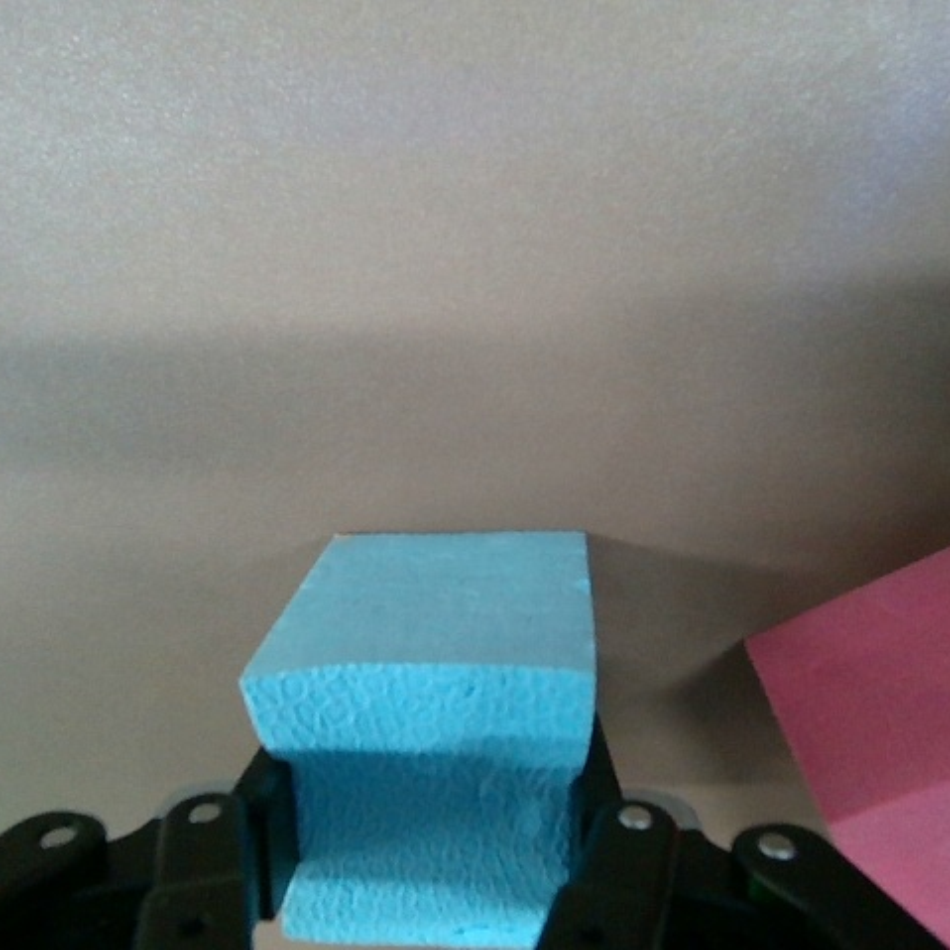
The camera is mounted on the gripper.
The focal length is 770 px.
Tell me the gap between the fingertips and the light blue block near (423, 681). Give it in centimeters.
Estimated at 5.1 cm.

